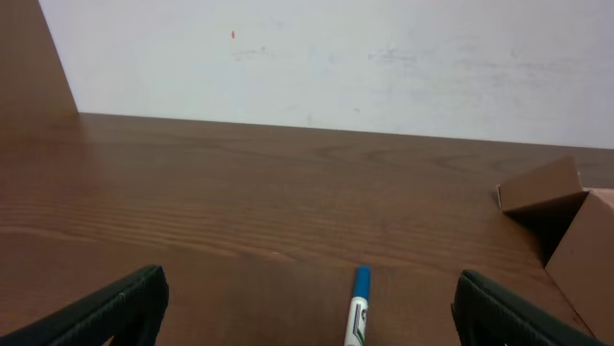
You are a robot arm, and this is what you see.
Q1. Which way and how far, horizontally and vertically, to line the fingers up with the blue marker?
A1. Right 4.4 cm, down 14.6 cm

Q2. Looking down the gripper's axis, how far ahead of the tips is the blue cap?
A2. 16.2 cm

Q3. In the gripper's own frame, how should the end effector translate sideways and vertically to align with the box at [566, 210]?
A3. Right 27.0 cm, down 10.4 cm

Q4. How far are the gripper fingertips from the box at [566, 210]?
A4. 35.5 cm

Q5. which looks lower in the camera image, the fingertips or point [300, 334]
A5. Point [300, 334]

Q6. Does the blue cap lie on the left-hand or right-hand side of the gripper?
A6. Right

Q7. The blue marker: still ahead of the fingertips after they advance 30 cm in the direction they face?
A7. No

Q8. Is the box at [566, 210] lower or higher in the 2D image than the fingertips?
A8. Higher

